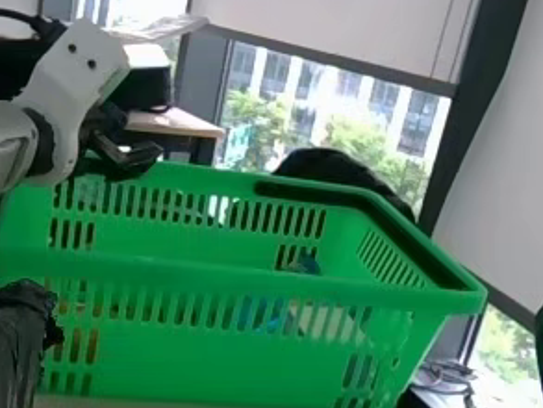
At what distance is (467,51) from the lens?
4.223ft

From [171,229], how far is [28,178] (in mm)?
307

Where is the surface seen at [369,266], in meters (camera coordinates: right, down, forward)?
(0.098, 0.064, 0.745)

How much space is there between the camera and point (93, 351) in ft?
1.696

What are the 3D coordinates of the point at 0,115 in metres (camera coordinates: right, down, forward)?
(-0.160, -0.052, 0.424)

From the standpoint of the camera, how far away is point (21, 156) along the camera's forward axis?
1.389 feet

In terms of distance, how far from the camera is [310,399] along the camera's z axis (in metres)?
0.586

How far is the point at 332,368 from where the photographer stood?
1.911 feet

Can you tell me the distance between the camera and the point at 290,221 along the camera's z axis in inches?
30.76

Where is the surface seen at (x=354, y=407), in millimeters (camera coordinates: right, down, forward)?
(68, 168, 598)

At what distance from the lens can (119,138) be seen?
1.899ft

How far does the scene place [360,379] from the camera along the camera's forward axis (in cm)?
59.1

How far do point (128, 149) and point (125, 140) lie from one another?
0.034ft

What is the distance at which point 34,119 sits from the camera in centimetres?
44.1
